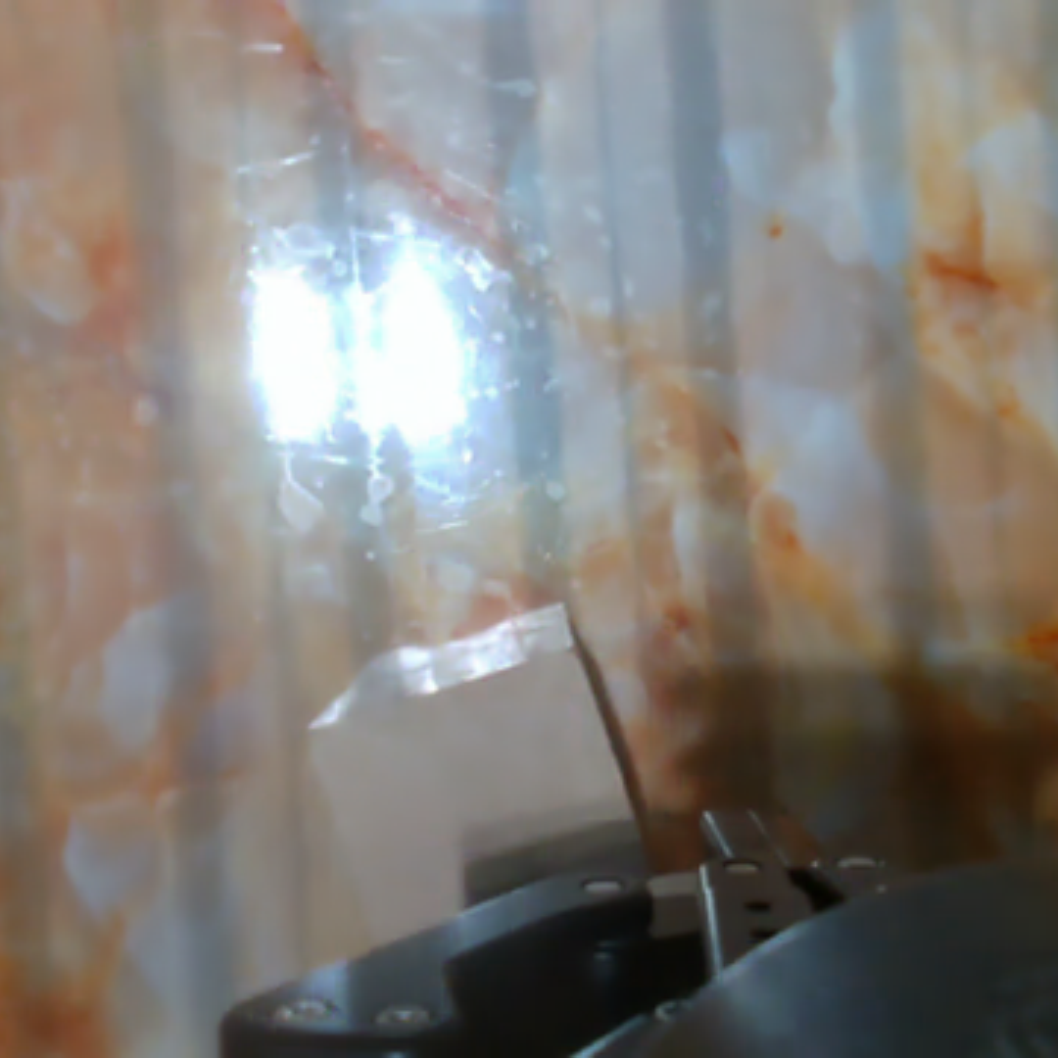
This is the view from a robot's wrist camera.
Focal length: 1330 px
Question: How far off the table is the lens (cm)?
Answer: 33.2 cm

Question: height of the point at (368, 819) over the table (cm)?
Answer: 6.1 cm

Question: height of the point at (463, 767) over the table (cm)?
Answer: 6.1 cm

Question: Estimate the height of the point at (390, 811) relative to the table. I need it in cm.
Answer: 6.1 cm

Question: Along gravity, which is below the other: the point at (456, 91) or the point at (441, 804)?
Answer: The point at (456, 91)

